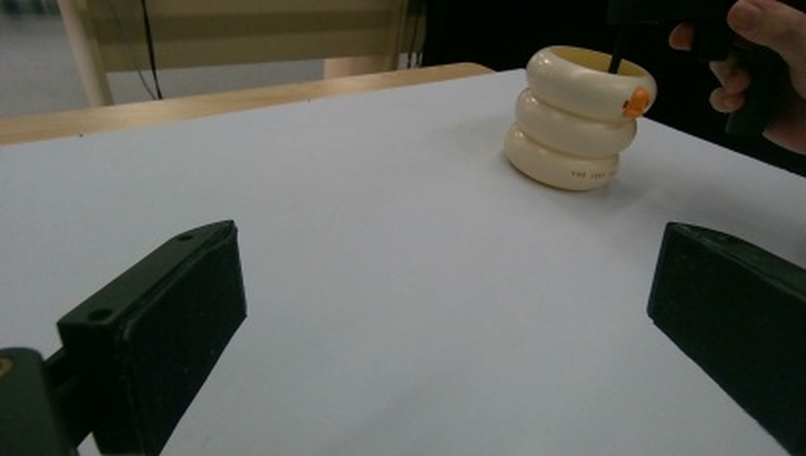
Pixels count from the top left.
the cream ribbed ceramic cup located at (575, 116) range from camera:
321mm
